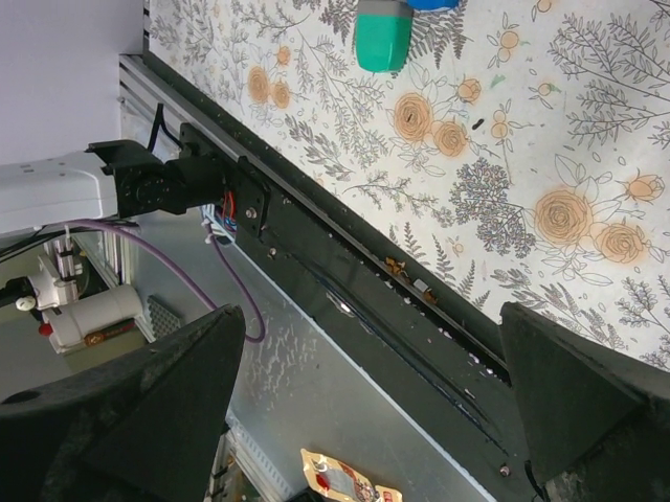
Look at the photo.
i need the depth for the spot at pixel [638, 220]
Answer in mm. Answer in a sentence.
The spot at pixel [638, 220] sits 272 mm from the camera.
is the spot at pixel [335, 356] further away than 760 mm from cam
No.
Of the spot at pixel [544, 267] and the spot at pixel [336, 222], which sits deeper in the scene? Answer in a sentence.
Of the spot at pixel [544, 267] and the spot at pixel [336, 222], the one with the larger depth is the spot at pixel [336, 222].
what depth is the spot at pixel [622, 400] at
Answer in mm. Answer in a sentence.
The range from the camera to the spot at pixel [622, 400] is 72 mm.
